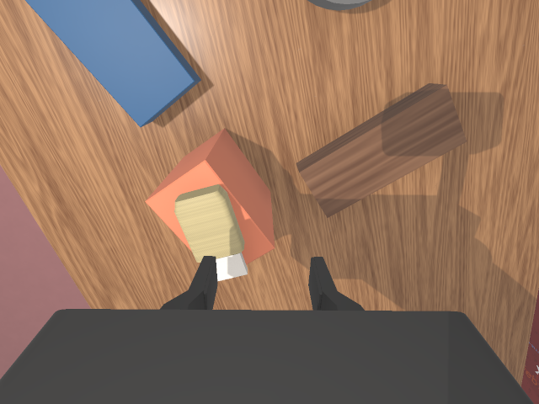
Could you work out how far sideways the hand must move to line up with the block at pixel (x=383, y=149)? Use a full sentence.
Taken left-right from the claw, the block at pixel (x=383, y=149) is located 9.7 centimeters to the right.
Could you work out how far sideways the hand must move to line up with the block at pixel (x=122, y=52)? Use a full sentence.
Taken left-right from the claw, the block at pixel (x=122, y=52) is located 9.8 centimeters to the left.
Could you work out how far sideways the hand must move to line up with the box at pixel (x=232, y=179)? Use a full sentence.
Taken left-right from the claw, the box at pixel (x=232, y=179) is located 2.0 centimeters to the left.
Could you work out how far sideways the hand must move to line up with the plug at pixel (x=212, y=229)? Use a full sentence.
Taken left-right from the claw, the plug at pixel (x=212, y=229) is located 2.9 centimeters to the left.
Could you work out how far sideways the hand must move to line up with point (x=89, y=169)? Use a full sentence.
Taken left-right from the claw, point (x=89, y=169) is located 15.9 centimeters to the left.
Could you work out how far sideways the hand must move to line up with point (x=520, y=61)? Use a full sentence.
Taken left-right from the claw, point (x=520, y=61) is located 21.0 centimeters to the right.
